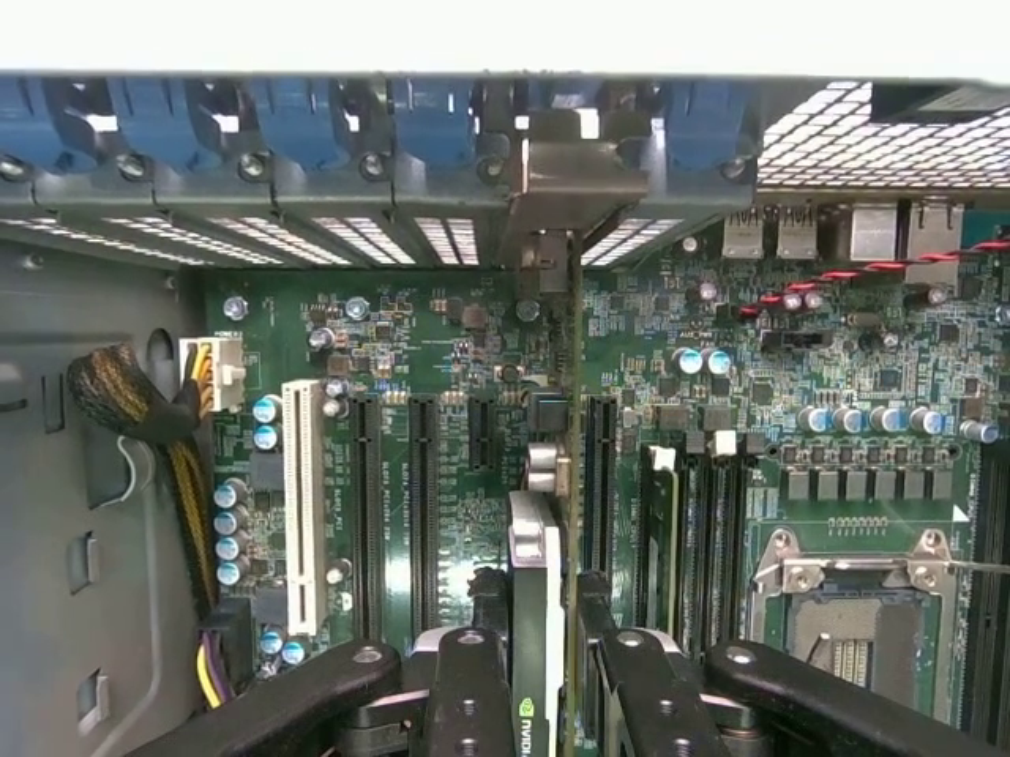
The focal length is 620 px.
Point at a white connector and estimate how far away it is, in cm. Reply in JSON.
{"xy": [302, 505], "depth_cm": 20.8}
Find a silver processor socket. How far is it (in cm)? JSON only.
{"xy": [859, 606], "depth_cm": 22.4}
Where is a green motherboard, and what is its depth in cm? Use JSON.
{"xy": [472, 361], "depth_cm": 21.6}
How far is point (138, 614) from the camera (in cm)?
18.4
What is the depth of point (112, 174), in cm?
10.3
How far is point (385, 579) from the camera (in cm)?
22.1
